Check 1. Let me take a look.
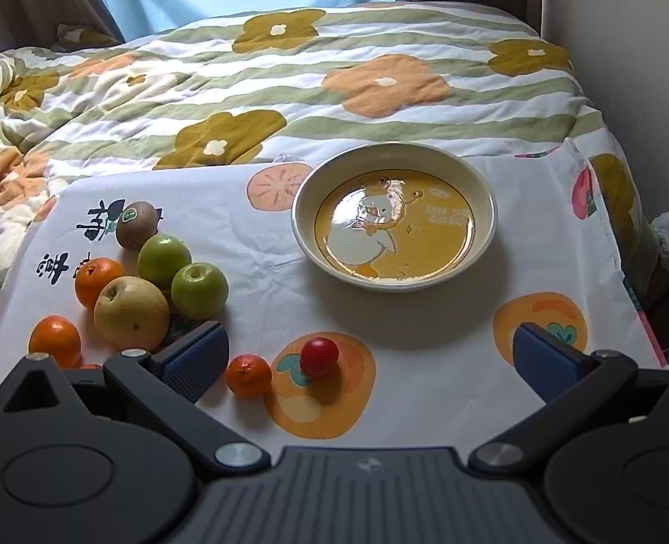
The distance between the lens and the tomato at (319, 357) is 34.8 cm.
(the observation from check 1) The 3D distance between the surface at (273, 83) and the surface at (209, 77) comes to 21.9 cm.
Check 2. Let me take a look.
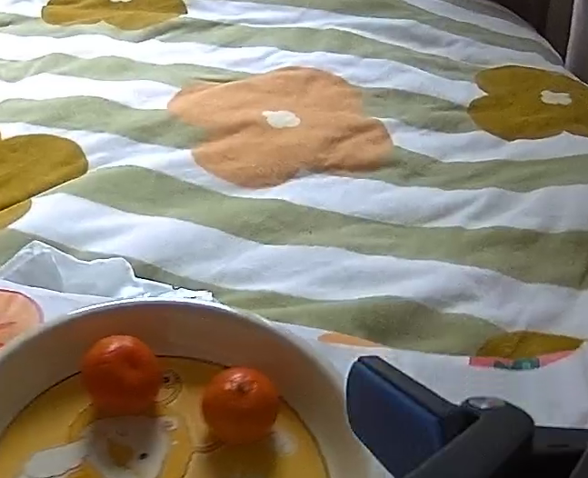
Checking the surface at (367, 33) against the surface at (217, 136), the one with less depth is the surface at (217, 136).
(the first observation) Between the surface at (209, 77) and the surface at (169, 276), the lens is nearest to the surface at (169, 276).
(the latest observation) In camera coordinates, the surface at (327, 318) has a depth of 61.9 cm.
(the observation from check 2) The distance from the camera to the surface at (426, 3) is 116.6 cm.
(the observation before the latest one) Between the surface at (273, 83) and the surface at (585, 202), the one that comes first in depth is the surface at (585, 202).
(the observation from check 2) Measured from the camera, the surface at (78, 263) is 54.9 cm away.
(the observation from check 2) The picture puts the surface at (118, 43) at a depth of 99.5 cm.
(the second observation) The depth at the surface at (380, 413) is 12.3 cm.
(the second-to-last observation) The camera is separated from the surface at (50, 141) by 99.3 cm.
